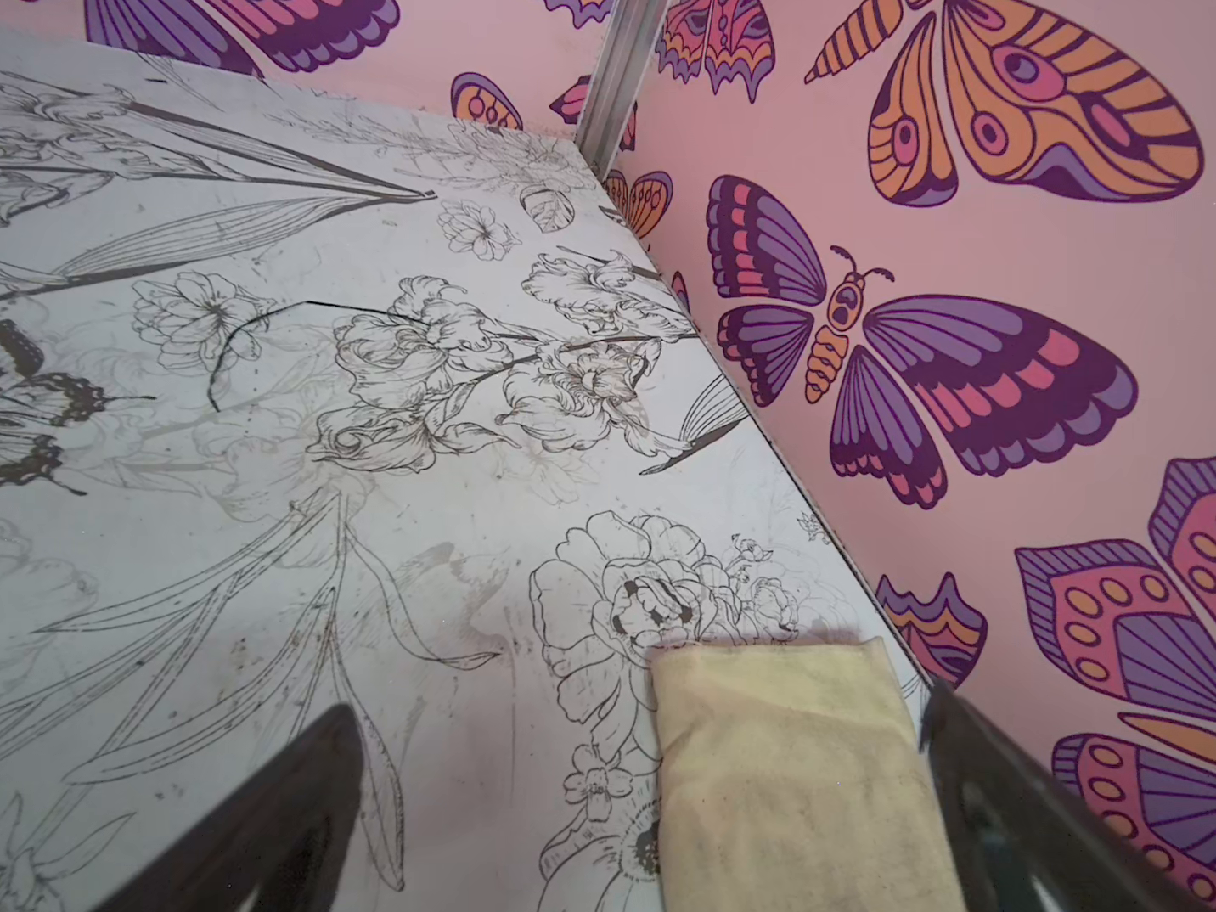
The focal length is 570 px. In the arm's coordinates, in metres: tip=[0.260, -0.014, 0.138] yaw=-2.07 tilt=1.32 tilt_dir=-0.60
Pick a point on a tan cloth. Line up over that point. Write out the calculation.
Tan cloth: at (796, 784)
Where the gripper would land: (498, 901)
Error right in the picture: about 0.112 m
Error up in the picture: about 0.042 m
Picture right, in the arm's axes = (cos(yaw), sin(yaw)) = (cos(-2.07), sin(-2.07)) = (-0.479, -0.878)
Picture up, in the arm's axes = (-sin(yaw), cos(yaw)) = (0.878, -0.479)
Move = error right * picture right + error up * picture up = 0.112 * (-0.479, -0.878) + 0.042 * (0.878, -0.479) = (-0.017, -0.118) m
New position = tip + move = (0.260, -0.014) + (-0.017, -0.118) = (0.243, -0.132) m
Distance to move = sqrt((-0.017)^2 + (-0.118)^2) = 0.119 m
Lined up before the move (within 0.02 m)? 0.119 >= 0.02, so no
